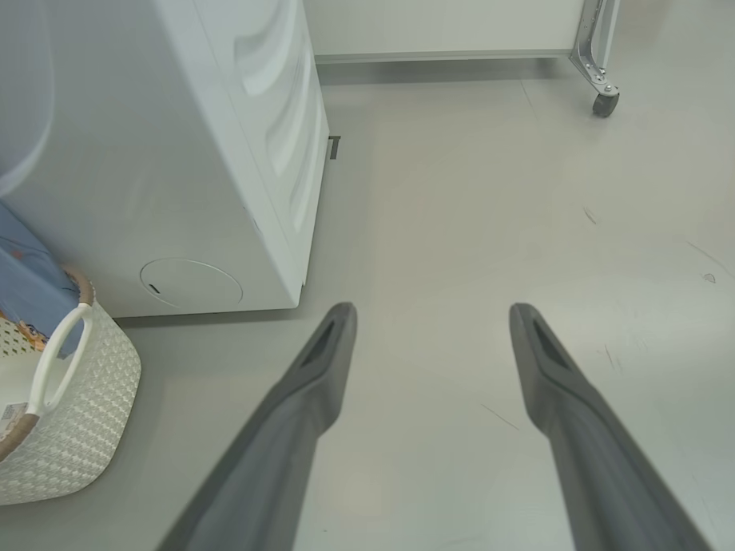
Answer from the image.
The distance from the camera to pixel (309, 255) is 0.596 metres.
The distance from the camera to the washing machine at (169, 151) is 0.347 metres.
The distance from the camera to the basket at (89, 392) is 0.391 metres.
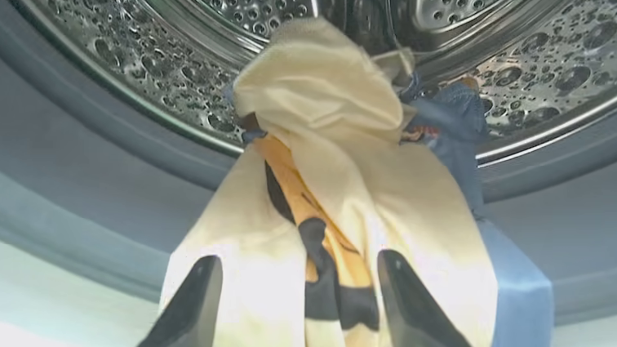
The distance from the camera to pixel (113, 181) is 0.136 metres.
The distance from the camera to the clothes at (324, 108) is 0.185 metres.
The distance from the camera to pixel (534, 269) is 0.127 metres.
